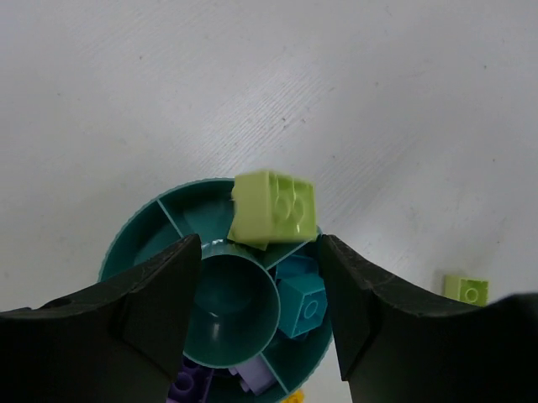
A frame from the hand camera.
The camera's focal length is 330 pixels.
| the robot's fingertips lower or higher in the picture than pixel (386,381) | higher |
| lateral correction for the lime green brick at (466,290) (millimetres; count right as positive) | +189 |
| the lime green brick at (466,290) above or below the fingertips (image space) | below |
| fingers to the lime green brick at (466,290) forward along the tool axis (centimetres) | 5 |
